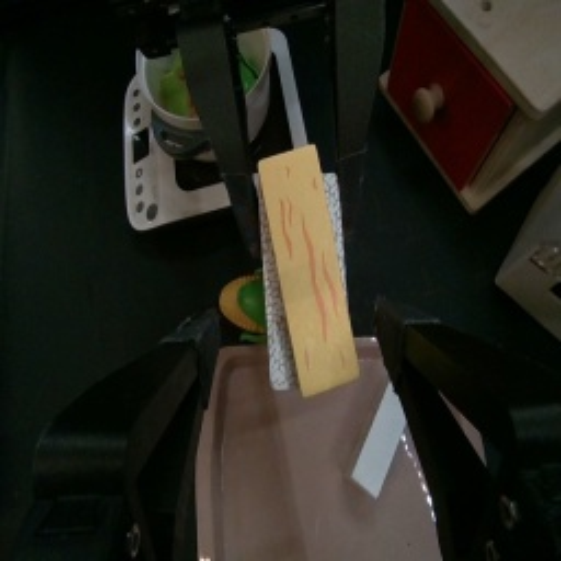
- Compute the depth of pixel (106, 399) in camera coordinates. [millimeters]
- 83 millimeters
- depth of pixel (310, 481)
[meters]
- 0.257 meters
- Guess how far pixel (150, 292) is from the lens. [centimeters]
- 30.2 centimeters
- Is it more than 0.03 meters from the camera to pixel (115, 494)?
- yep
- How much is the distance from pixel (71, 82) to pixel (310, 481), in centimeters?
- 40.0 centimeters
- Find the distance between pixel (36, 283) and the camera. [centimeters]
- 30.9 centimeters
